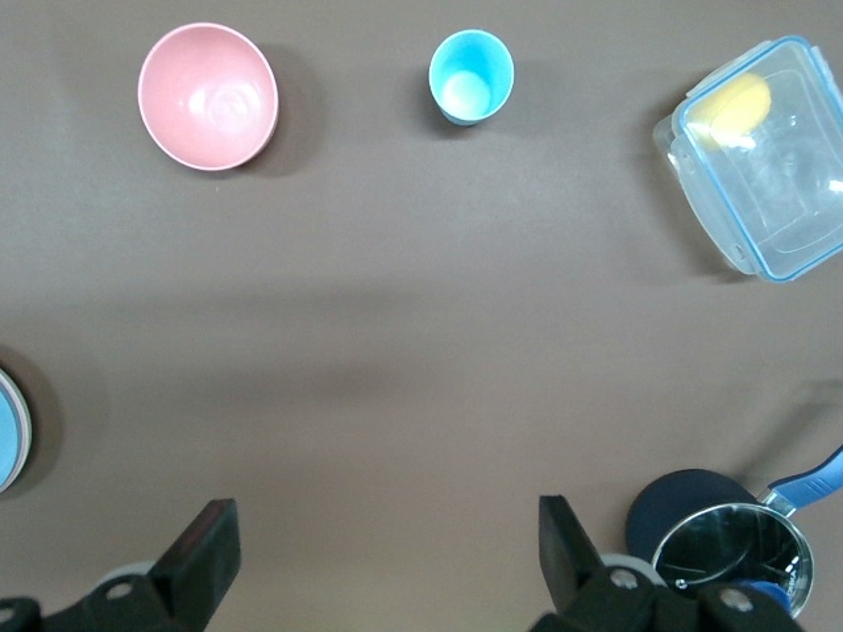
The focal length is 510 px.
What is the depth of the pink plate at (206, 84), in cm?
50.6
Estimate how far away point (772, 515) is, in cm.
53.0
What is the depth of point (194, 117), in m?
0.528
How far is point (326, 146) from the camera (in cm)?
54.6
